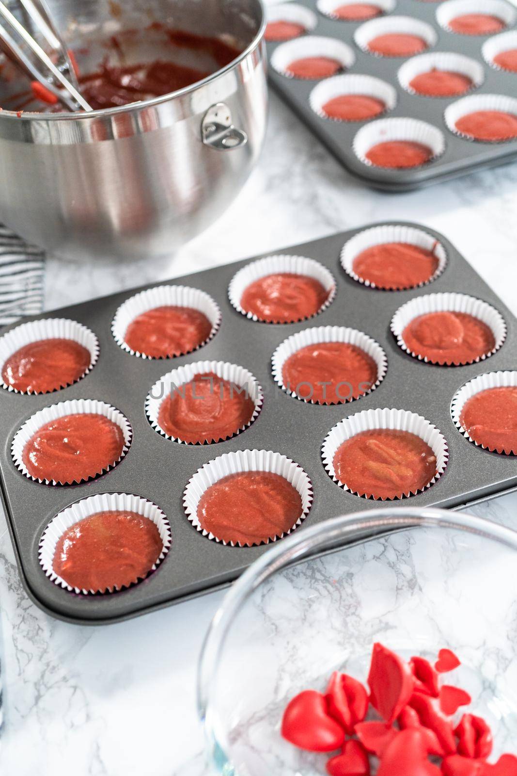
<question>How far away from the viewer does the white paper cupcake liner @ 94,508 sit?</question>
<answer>around 65.7 cm</answer>
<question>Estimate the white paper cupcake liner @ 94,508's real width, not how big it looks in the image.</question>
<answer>around 6.8 cm</answer>
